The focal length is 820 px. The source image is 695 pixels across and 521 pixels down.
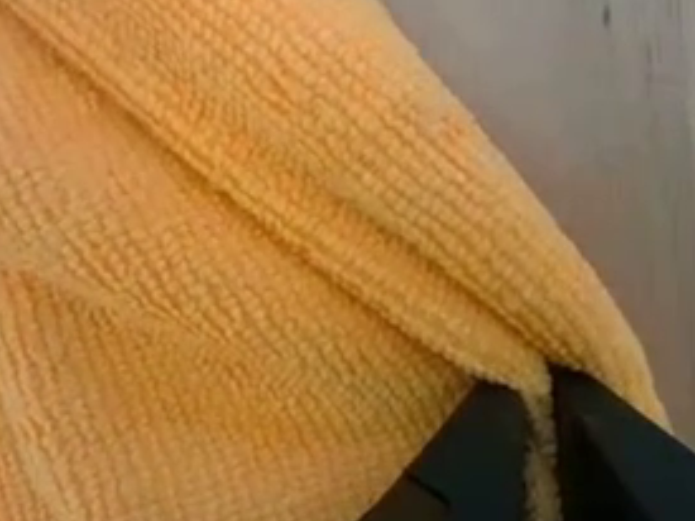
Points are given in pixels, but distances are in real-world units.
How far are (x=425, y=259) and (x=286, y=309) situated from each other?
0.062ft

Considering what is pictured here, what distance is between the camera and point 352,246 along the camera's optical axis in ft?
0.338

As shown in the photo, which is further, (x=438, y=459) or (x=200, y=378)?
(x=200, y=378)

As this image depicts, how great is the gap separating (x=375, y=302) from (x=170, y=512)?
0.041m

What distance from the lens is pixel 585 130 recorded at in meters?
0.096

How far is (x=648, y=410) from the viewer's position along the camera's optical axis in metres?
0.095

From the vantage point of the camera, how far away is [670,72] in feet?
0.306

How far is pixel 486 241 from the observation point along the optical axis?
0.316ft

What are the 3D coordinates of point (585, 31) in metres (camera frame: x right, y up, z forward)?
(0.029, 0.027, 0.096)

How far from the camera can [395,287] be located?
0.101 metres

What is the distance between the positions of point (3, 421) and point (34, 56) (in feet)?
0.159

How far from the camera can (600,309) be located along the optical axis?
0.095 m

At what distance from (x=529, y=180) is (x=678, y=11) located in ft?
0.087

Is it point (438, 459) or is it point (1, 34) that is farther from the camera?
point (1, 34)

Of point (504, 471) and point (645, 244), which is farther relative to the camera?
point (645, 244)

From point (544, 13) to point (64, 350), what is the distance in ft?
0.249

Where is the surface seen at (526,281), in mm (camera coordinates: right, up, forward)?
(22, -3, 96)

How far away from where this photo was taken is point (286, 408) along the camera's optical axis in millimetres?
108

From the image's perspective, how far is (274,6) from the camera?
10.1 cm

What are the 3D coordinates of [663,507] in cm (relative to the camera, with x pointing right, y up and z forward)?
(2.6, -2.1, 6.5)
